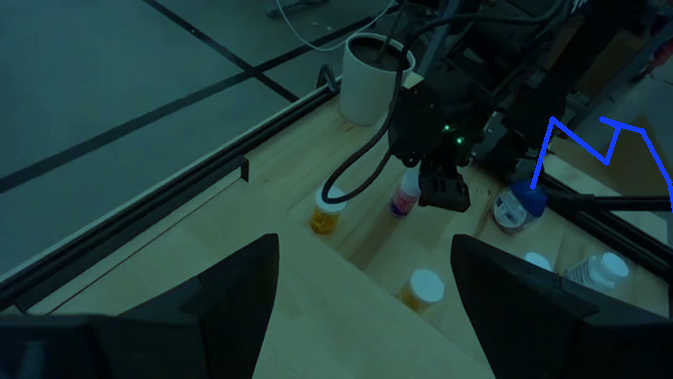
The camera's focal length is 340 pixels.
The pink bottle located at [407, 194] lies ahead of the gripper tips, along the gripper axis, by 16 in.
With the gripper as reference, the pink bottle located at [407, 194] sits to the right.
